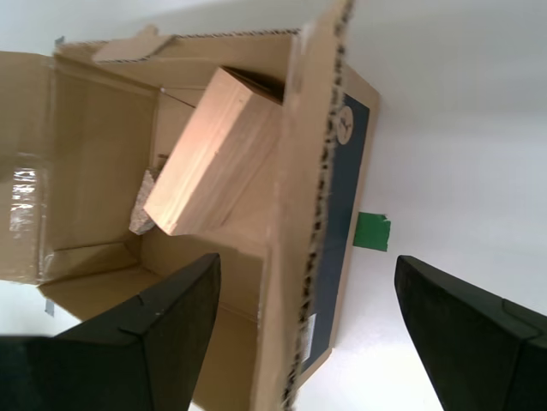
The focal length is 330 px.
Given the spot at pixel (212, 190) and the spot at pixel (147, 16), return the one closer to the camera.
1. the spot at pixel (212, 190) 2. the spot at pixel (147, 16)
1.
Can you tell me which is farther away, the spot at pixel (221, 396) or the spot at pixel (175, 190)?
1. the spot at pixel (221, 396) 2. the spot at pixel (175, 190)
2.
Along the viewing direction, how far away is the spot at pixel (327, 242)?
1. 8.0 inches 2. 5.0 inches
1.
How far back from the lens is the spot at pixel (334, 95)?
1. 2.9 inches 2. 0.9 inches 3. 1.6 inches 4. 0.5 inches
1.
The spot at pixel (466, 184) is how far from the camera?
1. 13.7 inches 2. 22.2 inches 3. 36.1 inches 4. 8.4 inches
4.
